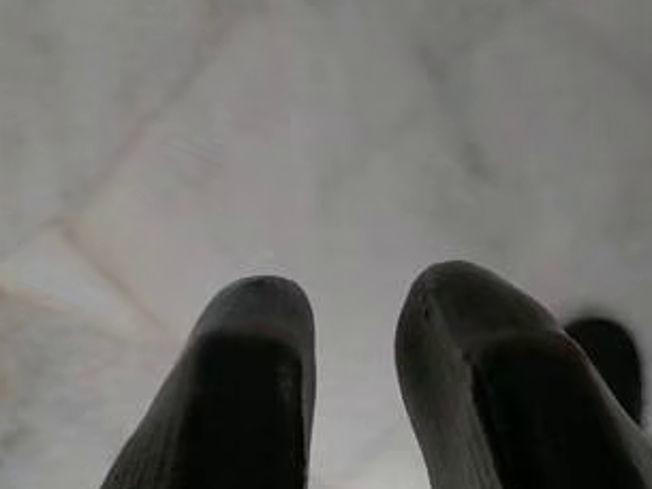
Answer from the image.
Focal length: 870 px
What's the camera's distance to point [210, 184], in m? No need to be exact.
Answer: 0.70
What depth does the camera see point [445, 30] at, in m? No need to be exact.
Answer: 0.68
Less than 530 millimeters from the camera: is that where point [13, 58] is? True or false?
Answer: false
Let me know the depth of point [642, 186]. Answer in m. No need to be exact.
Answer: 0.65
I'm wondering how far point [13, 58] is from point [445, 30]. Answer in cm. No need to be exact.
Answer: 36
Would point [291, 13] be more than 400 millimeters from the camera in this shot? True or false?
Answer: true
